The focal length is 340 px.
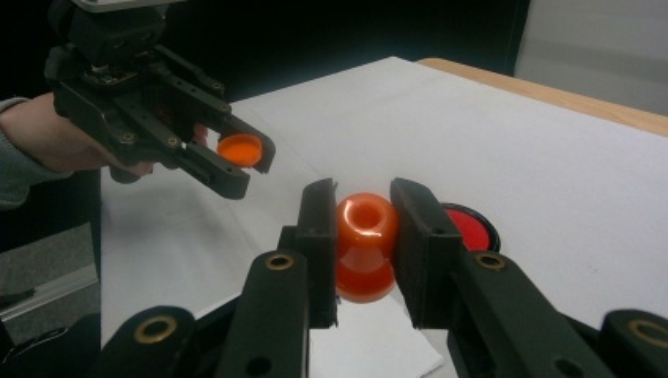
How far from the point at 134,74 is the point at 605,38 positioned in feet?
5.46

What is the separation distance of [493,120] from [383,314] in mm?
286

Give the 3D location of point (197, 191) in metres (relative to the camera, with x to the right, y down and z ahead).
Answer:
(-0.133, 0.003, 0.337)

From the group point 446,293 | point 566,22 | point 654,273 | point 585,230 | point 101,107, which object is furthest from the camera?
point 566,22

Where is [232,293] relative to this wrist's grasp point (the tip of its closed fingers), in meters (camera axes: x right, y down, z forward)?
(-0.078, 0.065, 0.120)

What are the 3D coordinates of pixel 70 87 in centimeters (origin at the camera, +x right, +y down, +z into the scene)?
(-14.3, -5.5, 18.4)

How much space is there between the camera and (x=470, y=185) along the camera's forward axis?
302 mm

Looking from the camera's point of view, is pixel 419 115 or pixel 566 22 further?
pixel 566 22

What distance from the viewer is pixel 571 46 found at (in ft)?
4.58

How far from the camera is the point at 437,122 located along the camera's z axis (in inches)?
15.93

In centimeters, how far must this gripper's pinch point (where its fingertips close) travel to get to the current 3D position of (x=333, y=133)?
30.6

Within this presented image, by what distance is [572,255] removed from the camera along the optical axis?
22.9cm

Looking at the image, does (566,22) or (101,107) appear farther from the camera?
(566,22)

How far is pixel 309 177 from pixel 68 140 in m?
0.19

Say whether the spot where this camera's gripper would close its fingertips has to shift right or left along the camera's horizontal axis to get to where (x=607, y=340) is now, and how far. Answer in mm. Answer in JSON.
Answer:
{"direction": "right", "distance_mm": 36}

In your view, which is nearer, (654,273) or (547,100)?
(654,273)

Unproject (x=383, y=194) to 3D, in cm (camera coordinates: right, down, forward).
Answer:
(4.5, 0.5, 30.4)

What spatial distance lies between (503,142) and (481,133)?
1.10 inches

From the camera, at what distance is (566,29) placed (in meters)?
1.38

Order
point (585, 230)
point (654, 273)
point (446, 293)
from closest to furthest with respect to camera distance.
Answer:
point (446, 293)
point (654, 273)
point (585, 230)

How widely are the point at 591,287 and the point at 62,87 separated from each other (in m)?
0.33

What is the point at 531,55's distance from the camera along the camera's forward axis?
5.073ft

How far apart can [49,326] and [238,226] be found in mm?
1160

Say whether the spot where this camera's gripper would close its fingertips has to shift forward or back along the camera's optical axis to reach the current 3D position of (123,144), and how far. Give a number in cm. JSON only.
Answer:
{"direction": "forward", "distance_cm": 6.8}

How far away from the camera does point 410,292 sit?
0.264ft

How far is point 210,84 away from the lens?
0.769ft

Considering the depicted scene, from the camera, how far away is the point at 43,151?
23.1 cm
